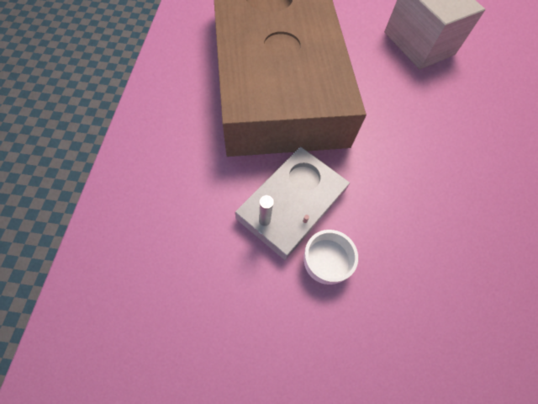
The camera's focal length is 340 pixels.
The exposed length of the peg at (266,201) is 3.9 centimeters.
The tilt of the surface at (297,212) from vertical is 90 deg.
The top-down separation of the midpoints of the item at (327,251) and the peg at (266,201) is 6.5 centimeters.
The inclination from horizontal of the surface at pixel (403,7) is 90 deg.
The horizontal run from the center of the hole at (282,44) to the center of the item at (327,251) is 21.5 centimeters.
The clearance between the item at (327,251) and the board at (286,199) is 0.6 centimeters.
